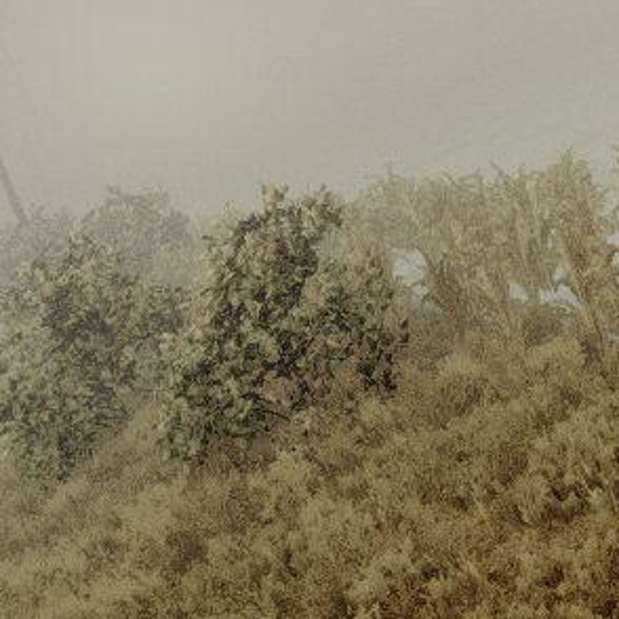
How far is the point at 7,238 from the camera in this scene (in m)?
22.1

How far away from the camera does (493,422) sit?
18.9ft

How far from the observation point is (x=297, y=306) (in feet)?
24.1

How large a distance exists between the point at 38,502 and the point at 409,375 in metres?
5.08

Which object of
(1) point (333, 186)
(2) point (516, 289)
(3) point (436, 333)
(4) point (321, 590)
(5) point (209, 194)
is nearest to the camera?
(4) point (321, 590)

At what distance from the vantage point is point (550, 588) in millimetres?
4565

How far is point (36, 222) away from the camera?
23.6m

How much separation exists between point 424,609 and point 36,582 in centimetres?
435

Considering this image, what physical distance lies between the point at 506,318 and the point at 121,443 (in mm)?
5282

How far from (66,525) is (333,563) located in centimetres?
466

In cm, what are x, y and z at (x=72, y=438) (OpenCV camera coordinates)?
(-302, 158, 1005)

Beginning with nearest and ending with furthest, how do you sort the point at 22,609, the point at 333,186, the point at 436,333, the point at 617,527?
1. the point at 617,527
2. the point at 22,609
3. the point at 436,333
4. the point at 333,186

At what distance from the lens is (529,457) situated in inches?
221

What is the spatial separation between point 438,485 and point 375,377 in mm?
1637

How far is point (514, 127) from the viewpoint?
28.3 metres

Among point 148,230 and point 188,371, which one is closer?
point 188,371

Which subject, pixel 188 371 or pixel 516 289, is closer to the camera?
pixel 188 371

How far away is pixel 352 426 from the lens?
7.73 m

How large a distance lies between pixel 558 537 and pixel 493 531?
86 cm

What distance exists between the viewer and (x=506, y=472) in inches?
245

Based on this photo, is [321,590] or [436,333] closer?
[321,590]

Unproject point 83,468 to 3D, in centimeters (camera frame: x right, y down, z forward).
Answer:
(-281, 192, 989)

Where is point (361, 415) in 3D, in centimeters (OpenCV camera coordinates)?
(59, 105, 733)
